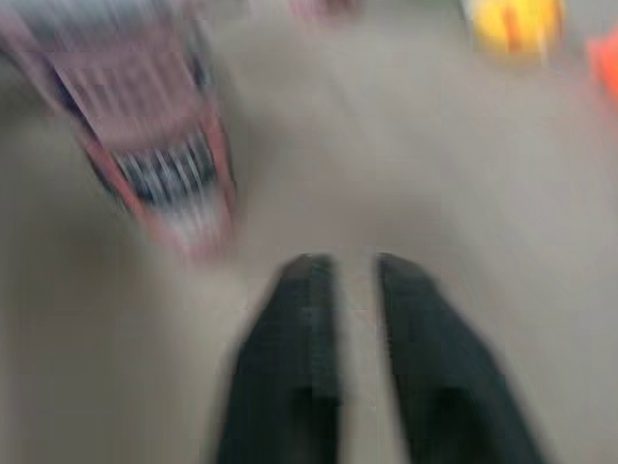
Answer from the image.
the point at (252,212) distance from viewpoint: 10 inches.
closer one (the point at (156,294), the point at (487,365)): The point at (487,365).
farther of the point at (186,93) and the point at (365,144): The point at (365,144).
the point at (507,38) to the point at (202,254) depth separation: 3 inches.
